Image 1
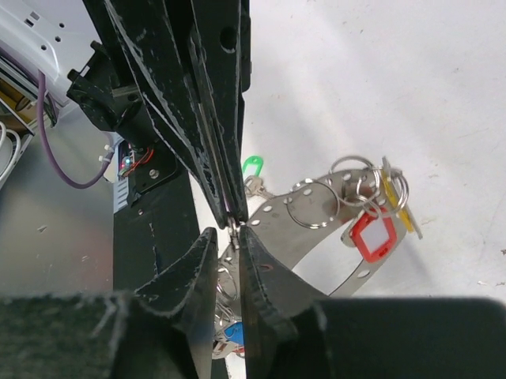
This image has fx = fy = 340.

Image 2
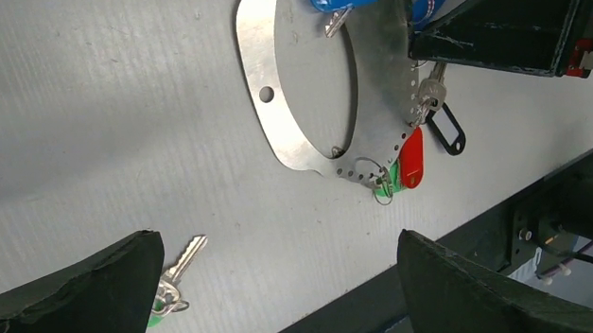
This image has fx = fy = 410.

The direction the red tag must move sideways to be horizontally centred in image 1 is left.
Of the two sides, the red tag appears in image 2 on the right.
